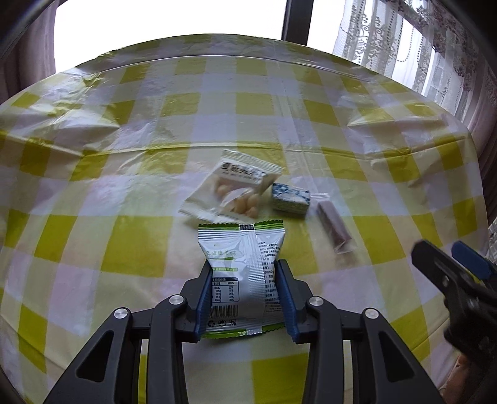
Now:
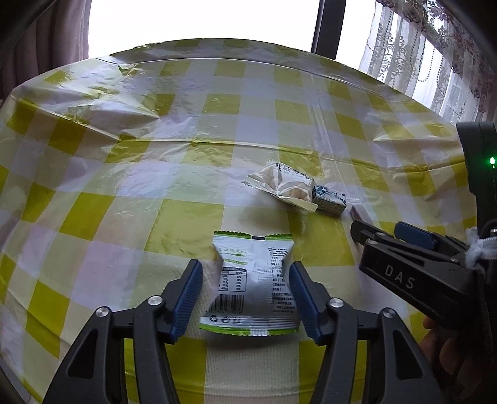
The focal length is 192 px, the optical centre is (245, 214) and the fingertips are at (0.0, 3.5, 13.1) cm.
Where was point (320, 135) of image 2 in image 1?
[285, 125]
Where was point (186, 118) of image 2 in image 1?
[145, 125]
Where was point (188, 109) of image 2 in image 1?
[147, 115]
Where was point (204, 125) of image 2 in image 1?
[161, 130]
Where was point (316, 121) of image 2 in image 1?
[281, 111]
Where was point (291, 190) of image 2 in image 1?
[243, 193]
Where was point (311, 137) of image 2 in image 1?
[274, 128]
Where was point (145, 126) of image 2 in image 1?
[106, 138]
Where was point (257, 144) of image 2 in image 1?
[214, 143]
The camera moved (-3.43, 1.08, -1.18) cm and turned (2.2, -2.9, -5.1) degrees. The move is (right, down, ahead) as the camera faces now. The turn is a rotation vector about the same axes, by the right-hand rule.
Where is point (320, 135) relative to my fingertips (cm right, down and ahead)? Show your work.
Match in image 1: (285, 125)
Lens distortion: too large to triangulate
Estimated depth ≈ 25.5 cm
Right of the camera ≈ 11.2 cm
Down from the camera ≈ -11.8 cm
From the fingertips = (right, down, depth) - fingertips = (11.2, -11.8, 25.5) - (0.0, 3.5, 13.1) = (11.2, -15.3, 12.4) cm
Would closing now pinch that exact spot? no
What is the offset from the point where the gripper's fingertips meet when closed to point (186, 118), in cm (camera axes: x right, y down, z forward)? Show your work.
Match in image 1: (145, 125)
Lens distortion: too large to triangulate
Estimated depth ≈ 25.0 cm
Right of the camera ≈ -8.7 cm
Down from the camera ≈ -14.1 cm
From the fingertips = (right, down, depth) - fingertips = (-8.7, -14.1, 25.0) - (0.0, 3.5, 13.1) = (-8.7, -17.6, 11.9) cm
Would closing now pinch that exact spot? no
